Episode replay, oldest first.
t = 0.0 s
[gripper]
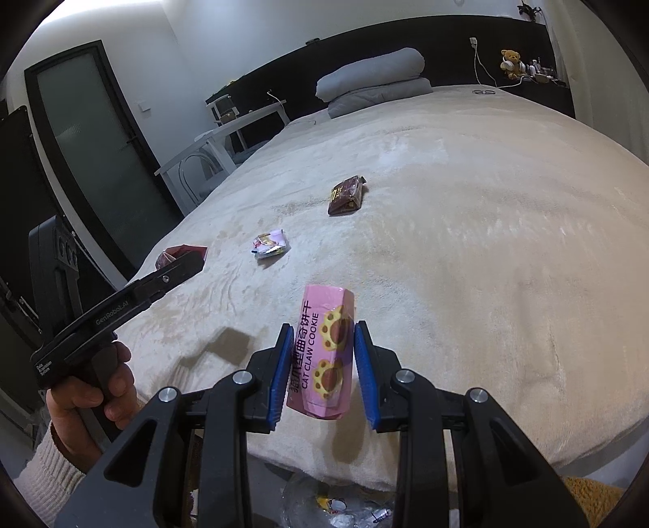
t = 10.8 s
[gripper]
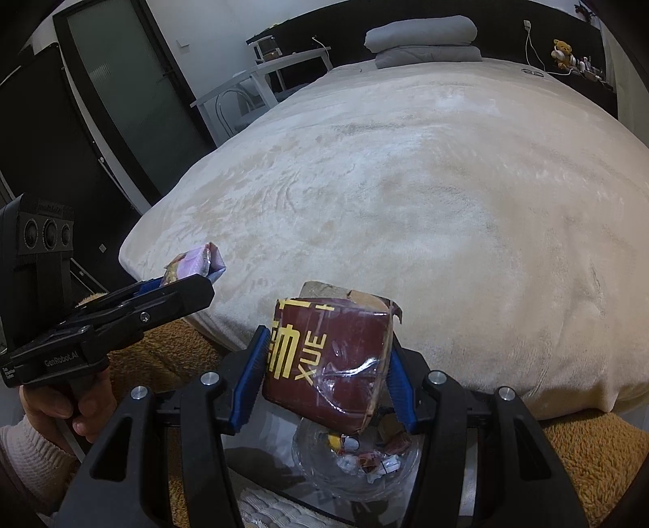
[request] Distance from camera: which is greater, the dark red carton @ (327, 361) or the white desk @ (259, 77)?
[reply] the white desk
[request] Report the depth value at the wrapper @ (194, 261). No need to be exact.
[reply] 134 mm
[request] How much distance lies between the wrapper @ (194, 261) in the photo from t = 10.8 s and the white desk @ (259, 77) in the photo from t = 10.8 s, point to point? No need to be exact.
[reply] 1285 mm
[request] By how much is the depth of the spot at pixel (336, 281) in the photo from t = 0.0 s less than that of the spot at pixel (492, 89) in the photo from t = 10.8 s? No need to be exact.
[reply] 122 mm
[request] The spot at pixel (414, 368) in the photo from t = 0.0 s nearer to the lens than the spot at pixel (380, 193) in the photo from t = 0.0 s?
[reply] yes
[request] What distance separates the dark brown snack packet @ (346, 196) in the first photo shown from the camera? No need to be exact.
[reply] 342 mm
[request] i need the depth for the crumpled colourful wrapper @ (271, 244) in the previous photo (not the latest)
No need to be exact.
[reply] 329 mm
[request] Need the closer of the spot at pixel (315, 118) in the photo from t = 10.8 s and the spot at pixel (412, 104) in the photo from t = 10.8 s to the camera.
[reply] the spot at pixel (412, 104) in the photo from t = 10.8 s
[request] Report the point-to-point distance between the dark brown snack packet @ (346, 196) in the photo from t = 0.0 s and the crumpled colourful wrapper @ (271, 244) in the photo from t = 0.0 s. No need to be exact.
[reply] 126 mm
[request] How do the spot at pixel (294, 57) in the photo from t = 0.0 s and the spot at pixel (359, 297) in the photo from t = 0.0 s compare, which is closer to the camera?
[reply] the spot at pixel (359, 297) in the photo from t = 0.0 s
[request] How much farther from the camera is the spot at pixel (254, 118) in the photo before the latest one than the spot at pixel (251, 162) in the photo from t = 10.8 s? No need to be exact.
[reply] 916 mm
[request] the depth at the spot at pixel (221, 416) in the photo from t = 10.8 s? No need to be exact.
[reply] 63 mm
